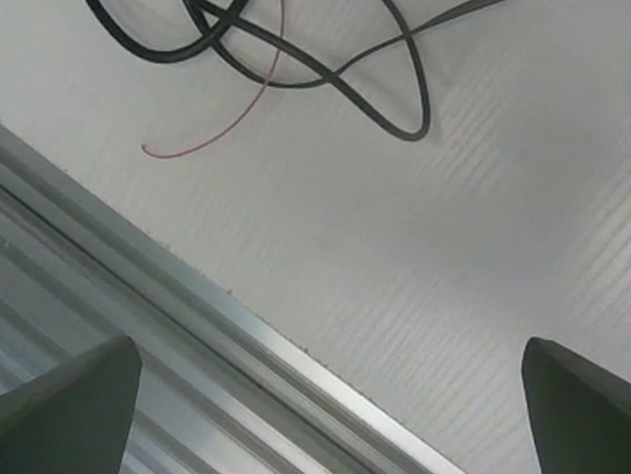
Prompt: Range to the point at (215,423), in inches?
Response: 13.1 inches

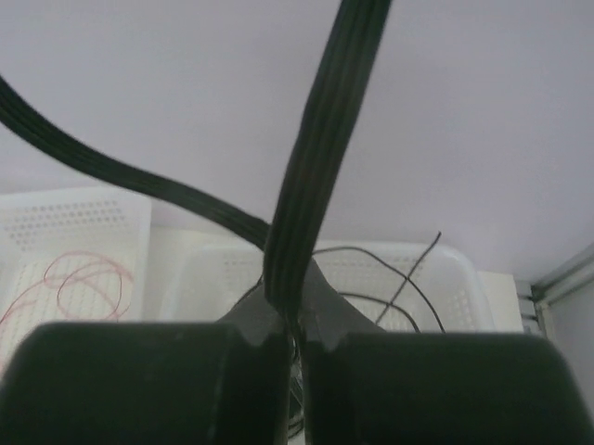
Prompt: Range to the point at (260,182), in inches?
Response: 16.6 inches

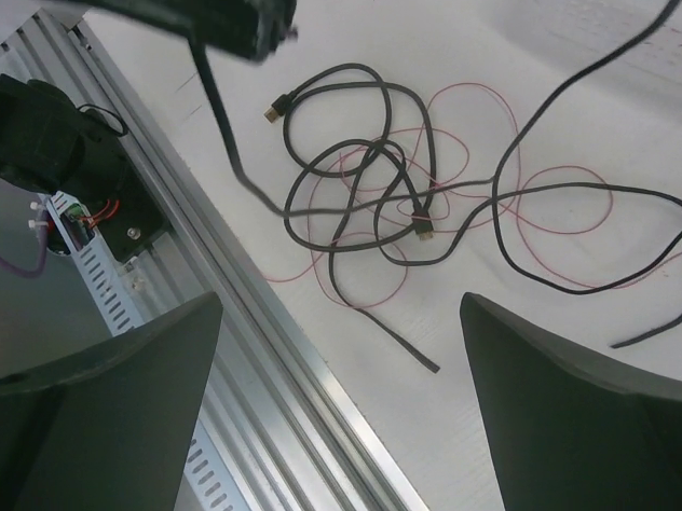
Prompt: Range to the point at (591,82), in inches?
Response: 14.7 inches

